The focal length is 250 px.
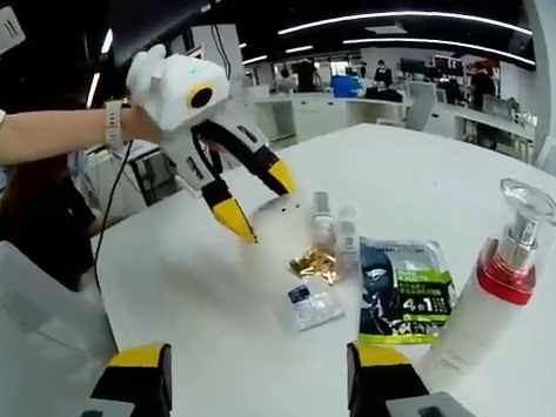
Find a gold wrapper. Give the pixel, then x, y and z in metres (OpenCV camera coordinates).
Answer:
[314, 264], at (0.045, 0.067, 0.295)

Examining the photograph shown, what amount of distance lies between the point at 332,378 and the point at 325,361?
0.019 metres

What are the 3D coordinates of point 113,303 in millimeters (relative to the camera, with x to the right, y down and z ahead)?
(-224, 125, 269)

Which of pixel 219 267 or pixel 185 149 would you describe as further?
pixel 219 267

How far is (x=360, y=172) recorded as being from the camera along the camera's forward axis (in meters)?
0.550

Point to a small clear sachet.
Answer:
(310, 304)

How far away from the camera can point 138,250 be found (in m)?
0.378

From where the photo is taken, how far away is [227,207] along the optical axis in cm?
21.8

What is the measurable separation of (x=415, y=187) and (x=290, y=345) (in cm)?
40.9

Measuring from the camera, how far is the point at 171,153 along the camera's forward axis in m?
0.216

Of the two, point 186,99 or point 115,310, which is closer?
point 186,99

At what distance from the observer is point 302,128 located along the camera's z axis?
2.947 m

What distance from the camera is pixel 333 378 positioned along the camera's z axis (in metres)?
0.168

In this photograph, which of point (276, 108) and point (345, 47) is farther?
point (345, 47)

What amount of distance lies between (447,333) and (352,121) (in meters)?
2.675

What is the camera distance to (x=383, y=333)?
19.8 centimetres

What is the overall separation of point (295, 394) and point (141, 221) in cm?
46.0

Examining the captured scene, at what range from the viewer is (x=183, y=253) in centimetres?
35.6

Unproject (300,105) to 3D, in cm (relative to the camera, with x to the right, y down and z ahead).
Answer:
(28.0, -124.5, 281.6)
